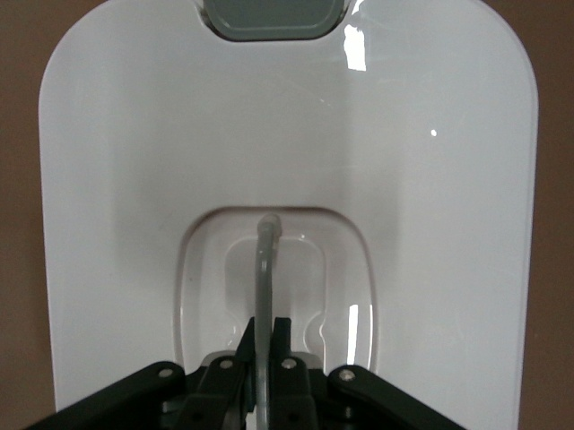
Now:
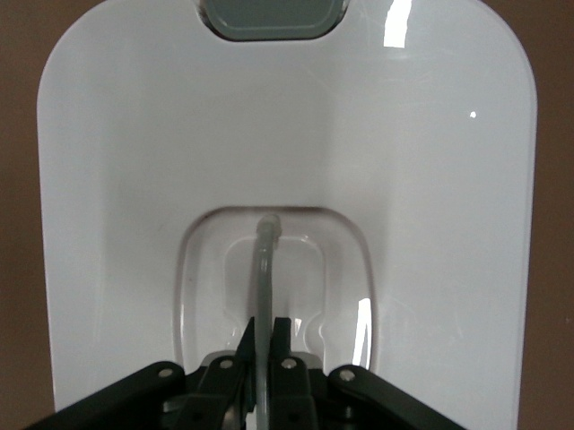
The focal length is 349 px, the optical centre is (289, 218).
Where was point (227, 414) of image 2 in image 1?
on the gripper
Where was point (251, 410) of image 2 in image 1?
on the gripper
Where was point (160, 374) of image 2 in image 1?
on the gripper
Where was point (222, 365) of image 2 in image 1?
on the gripper
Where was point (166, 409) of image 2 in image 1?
on the gripper
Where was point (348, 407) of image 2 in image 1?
on the gripper
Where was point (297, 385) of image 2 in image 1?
on the gripper
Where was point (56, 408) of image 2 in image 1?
on the gripper
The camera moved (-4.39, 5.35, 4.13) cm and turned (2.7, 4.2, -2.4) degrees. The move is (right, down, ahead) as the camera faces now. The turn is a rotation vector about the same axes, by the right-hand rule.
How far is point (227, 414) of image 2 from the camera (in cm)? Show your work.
Match in image 1: it moves with the camera, so can't triangulate
Depth ≈ 9.0 cm
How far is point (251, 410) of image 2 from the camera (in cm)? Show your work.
Match in image 1: it moves with the camera, so can't triangulate
Depth ≈ 12.7 cm
